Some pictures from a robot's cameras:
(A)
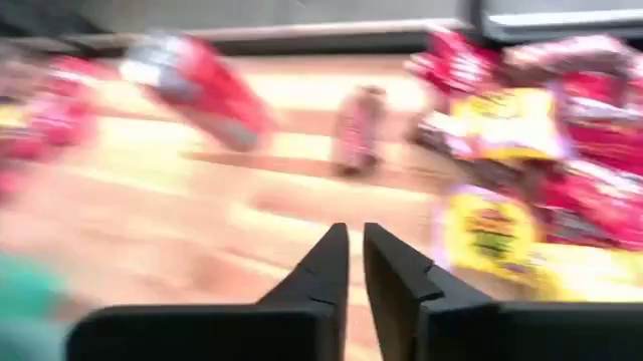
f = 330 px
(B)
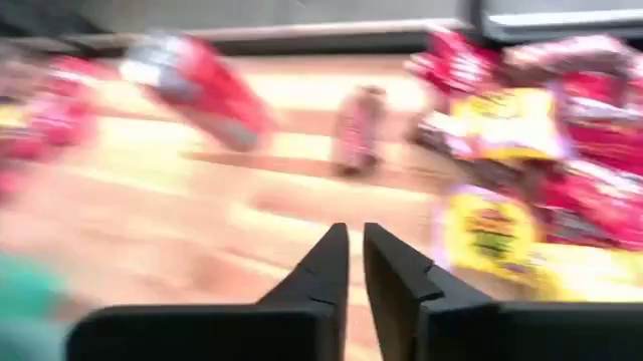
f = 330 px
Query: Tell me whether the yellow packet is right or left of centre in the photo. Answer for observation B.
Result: Right
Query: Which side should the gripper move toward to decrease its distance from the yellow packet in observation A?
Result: Right
